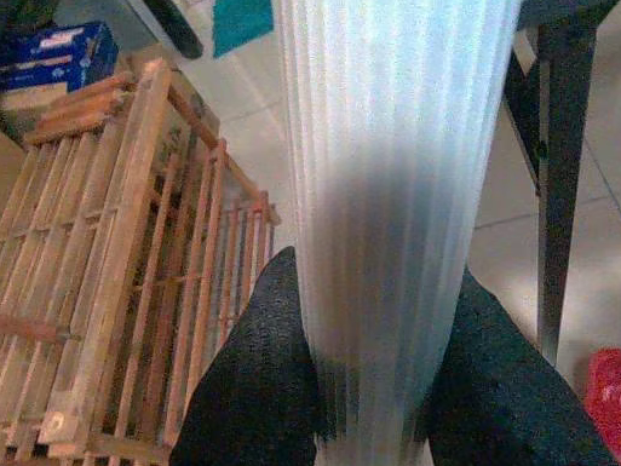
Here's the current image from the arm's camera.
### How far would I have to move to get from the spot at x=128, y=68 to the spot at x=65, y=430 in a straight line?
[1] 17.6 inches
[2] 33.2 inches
[2]

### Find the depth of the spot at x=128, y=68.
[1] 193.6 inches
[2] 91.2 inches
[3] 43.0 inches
[3]

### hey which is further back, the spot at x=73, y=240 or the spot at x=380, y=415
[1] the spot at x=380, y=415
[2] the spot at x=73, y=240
[2]

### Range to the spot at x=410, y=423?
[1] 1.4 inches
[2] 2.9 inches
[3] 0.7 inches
[2]

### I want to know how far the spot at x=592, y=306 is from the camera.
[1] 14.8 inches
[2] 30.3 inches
[2]

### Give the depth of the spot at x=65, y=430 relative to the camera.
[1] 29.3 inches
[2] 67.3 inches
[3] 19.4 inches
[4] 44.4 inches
[3]

